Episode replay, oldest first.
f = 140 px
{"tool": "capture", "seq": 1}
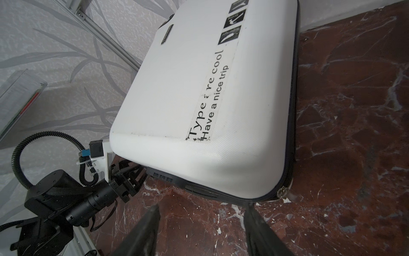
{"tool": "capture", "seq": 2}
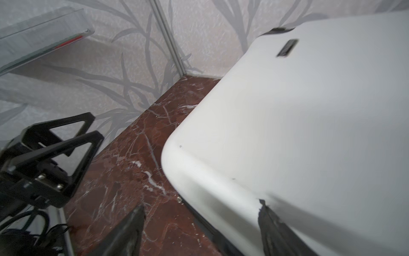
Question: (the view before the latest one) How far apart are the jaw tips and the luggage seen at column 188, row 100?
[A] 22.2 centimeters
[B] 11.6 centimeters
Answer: B

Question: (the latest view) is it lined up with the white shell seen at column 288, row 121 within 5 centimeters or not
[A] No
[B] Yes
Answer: A

